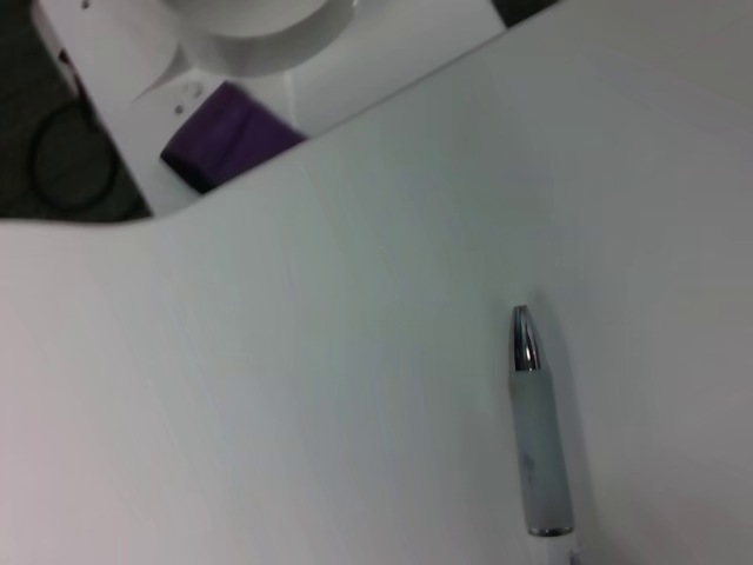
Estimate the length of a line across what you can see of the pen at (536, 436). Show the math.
Actual span ≈ 1.1 cm
Endpoints: (517, 439), (559, 433)
Apparent span = √((559 - 517)² + (439 - 433)²) = 42 px
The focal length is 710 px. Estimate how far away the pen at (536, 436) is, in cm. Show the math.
Depth = focal length × actual span / apparent span = 710 × 1.1 / 42 = 18.6 cm
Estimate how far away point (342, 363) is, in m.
0.19
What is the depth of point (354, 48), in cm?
74.5
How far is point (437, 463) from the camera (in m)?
0.19
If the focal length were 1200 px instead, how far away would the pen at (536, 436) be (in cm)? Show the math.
Depth = focal length × actual span / apparent span = 1200 × 1.1 / 42 = 31.4 cm
